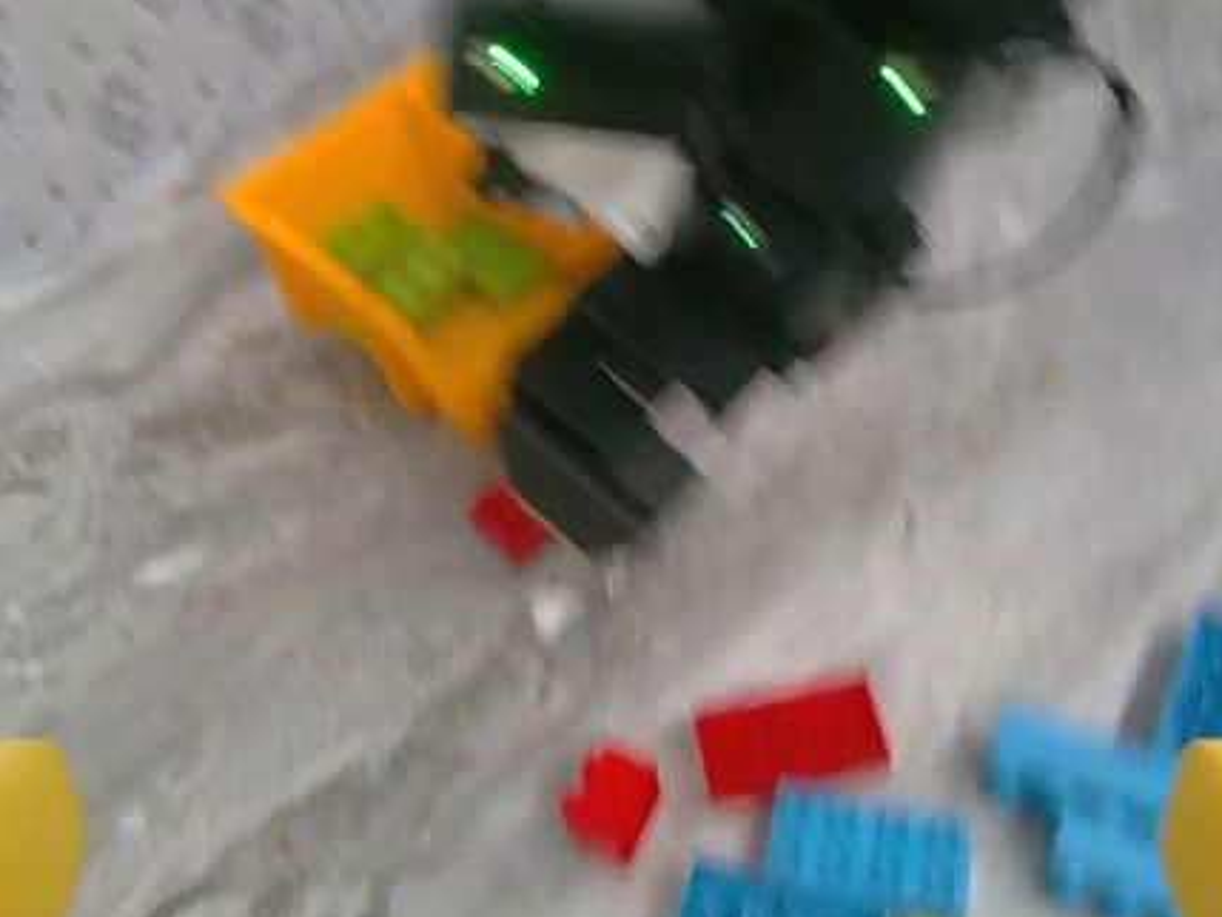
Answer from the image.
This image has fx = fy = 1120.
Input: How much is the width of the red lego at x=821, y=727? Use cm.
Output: approx. 3.0 cm
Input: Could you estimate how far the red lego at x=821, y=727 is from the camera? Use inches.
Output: approx. 15.3 in
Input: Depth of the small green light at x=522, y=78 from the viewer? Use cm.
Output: approx. 23.6 cm
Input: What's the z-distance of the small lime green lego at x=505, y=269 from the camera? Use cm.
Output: approx. 57.2 cm
